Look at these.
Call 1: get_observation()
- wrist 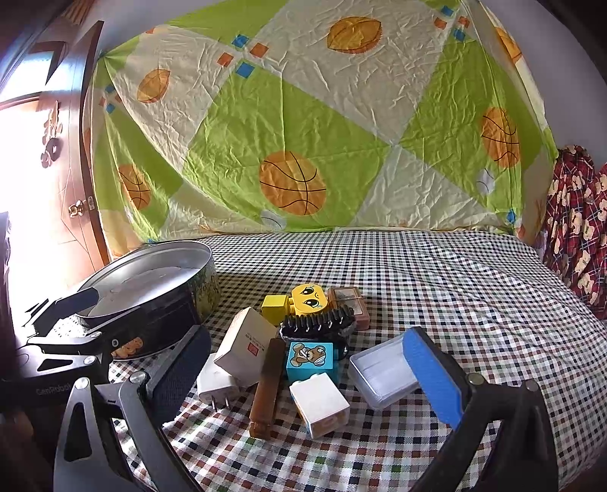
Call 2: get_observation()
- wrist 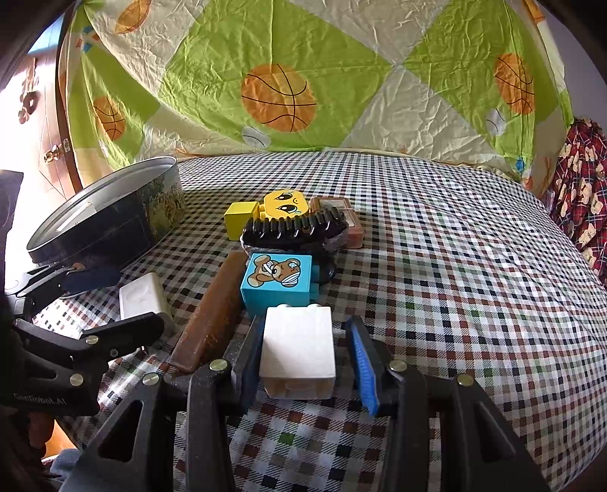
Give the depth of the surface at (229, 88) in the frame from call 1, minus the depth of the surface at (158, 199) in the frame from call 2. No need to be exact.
218 mm.
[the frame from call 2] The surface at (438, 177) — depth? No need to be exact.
348 mm.
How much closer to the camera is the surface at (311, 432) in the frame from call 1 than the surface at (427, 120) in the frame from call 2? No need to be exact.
235 mm.
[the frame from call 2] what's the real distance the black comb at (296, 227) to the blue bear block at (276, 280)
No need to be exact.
41 mm.
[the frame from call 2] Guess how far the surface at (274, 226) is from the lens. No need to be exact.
154 mm.
